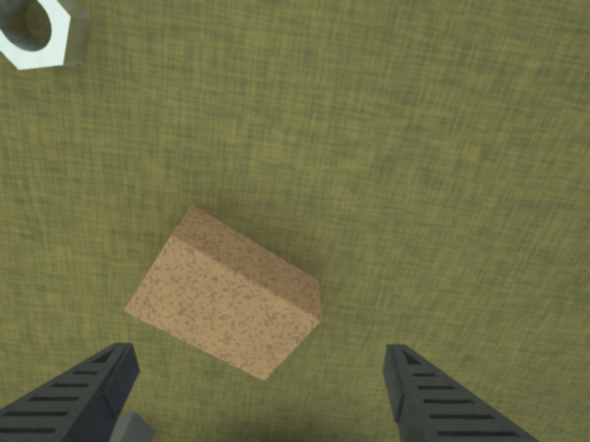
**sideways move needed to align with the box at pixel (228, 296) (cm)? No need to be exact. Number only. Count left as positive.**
2

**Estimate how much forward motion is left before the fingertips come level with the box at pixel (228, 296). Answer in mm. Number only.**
66

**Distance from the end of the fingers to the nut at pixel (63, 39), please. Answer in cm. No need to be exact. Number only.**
14

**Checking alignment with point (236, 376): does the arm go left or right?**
left

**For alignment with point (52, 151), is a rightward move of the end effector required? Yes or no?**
no

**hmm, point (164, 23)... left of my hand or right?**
left

